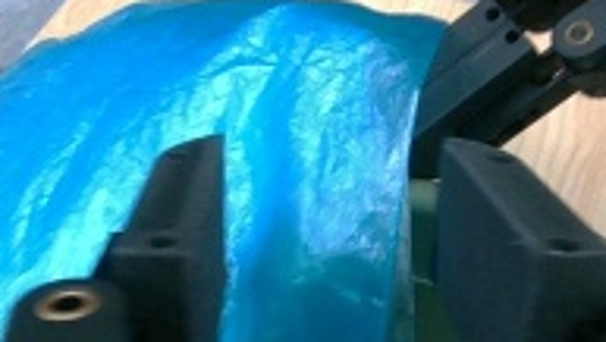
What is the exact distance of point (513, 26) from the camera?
13.8 cm

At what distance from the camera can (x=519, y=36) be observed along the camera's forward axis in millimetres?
136

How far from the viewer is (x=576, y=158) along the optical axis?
38.1 centimetres

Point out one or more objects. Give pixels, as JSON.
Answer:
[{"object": "bag", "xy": [76, 186]}]

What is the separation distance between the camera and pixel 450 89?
0.14 metres

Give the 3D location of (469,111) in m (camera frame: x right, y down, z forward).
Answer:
(0.034, -0.012, 0.141)

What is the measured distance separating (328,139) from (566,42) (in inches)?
1.95

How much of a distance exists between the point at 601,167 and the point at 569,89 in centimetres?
25.9

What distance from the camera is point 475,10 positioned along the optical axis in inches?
5.67

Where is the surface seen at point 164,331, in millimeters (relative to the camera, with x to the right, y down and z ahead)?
(-15, 18, 75)

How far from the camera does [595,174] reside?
373 mm

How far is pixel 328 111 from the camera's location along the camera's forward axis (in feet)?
0.48

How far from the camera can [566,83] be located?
0.450ft
